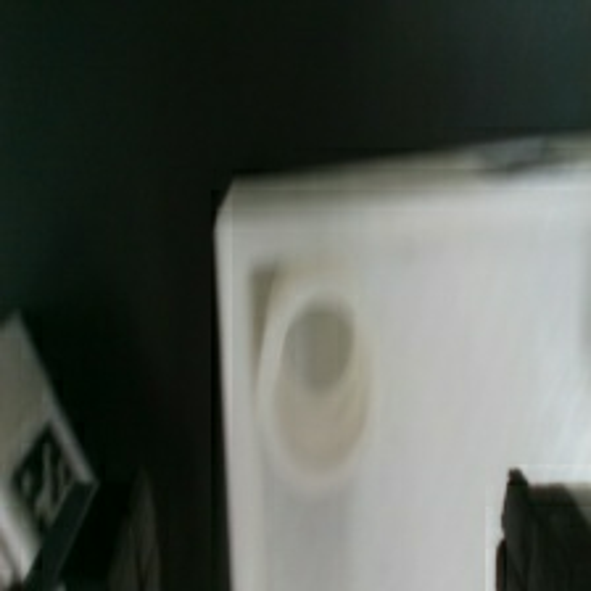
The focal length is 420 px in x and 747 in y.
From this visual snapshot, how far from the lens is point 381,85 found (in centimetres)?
12.5

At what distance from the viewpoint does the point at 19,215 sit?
0.426ft

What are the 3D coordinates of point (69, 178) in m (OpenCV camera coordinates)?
(-0.070, -0.019, 0.128)

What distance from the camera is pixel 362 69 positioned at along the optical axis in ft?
0.41

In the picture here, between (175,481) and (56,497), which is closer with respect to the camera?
(56,497)

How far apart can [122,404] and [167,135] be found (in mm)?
53

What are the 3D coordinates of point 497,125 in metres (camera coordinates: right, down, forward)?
(0.060, -0.028, 0.126)

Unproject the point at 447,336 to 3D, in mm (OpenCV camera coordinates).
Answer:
(48, 8, 135)

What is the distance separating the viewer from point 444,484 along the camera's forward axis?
0.470ft

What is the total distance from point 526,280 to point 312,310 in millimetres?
68

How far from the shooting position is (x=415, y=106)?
126 millimetres

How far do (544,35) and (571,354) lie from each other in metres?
0.06

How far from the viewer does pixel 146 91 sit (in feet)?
0.41

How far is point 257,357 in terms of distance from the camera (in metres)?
0.12

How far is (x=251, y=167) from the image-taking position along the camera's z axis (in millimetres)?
128

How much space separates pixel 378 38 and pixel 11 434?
124mm

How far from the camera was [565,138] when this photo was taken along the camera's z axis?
127 millimetres

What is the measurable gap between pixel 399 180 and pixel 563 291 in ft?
0.19

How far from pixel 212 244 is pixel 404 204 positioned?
0.06 m
